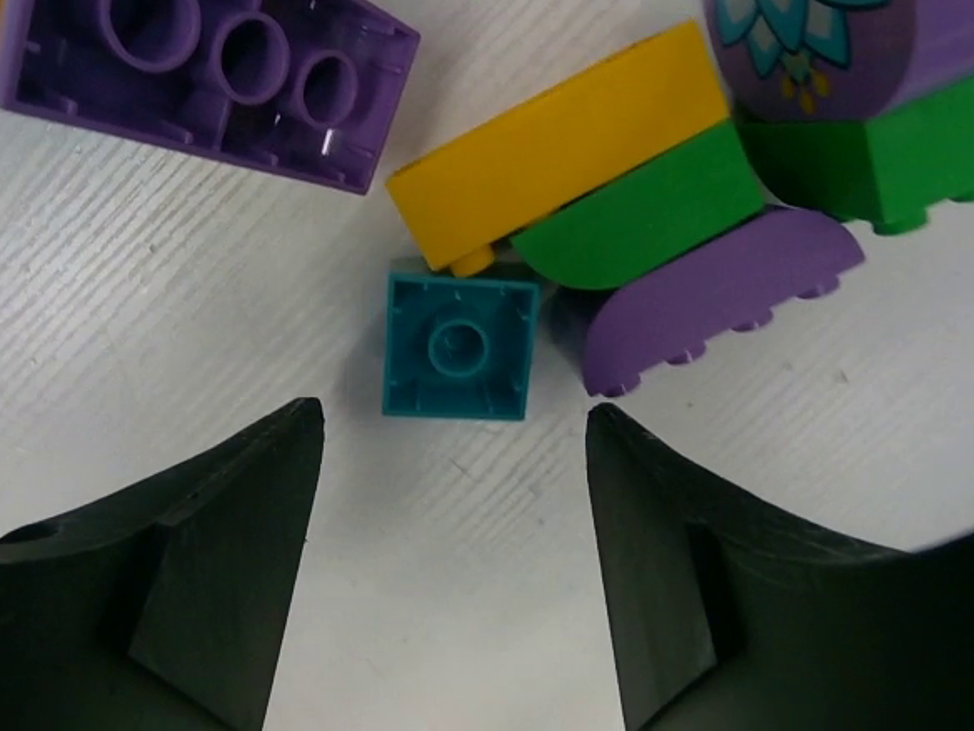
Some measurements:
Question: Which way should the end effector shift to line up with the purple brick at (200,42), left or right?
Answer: Left!

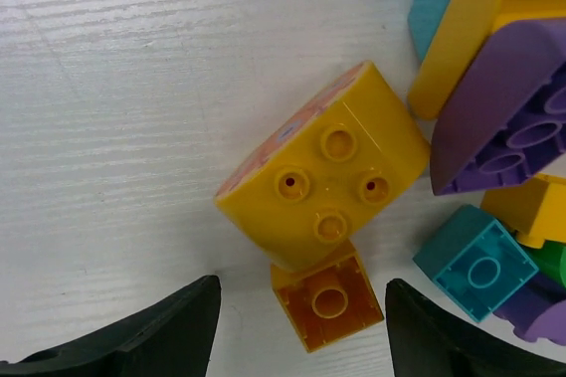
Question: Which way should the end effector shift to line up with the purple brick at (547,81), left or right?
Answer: Right!

